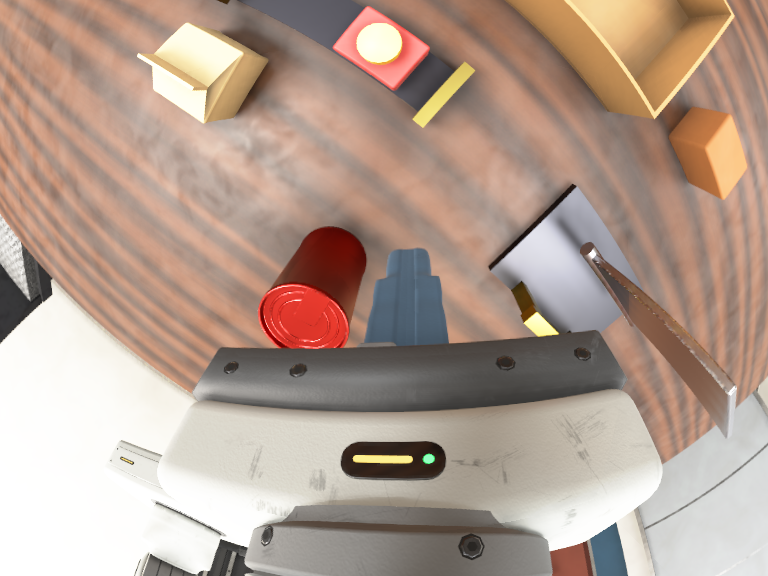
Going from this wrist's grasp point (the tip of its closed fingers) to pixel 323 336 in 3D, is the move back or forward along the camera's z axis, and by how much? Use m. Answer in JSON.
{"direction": "forward", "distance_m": 0.020}

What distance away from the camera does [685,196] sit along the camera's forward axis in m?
0.181

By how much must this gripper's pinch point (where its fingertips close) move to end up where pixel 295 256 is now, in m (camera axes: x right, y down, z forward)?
(-0.071, -0.009, 0.036)

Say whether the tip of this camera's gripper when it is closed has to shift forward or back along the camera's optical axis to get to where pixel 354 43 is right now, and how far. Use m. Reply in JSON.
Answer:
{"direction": "back", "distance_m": 0.026}

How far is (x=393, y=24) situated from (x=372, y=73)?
33 mm

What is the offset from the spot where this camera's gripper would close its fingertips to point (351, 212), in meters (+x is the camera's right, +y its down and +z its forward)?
(-0.037, -0.044, 0.062)

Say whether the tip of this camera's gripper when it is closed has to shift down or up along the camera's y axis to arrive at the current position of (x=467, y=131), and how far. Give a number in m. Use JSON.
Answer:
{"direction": "up", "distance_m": 0.093}

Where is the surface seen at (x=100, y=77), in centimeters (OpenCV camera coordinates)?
(-26.6, -19.7, 15.6)

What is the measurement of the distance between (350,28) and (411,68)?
43 millimetres

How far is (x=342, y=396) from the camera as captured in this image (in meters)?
0.066

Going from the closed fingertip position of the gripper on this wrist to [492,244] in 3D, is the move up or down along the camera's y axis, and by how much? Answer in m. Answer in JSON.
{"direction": "up", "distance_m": 0.022}

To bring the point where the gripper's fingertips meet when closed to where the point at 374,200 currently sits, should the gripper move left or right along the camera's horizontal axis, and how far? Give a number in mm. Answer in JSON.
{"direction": "left", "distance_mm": 20}

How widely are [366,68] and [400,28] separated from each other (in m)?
0.031

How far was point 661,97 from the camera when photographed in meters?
0.110

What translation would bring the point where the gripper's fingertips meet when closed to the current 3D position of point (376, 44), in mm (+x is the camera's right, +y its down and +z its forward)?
(-17, -114, -35)

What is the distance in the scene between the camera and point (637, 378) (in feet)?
0.998

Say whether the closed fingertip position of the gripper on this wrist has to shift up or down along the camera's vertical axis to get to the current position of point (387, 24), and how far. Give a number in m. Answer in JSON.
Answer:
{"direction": "up", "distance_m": 0.127}

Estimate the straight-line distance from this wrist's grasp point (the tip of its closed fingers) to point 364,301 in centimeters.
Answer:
11.1

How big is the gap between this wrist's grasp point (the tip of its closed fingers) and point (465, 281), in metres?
0.101

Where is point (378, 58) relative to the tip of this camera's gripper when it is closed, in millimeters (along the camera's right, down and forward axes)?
(-16, -109, -29)
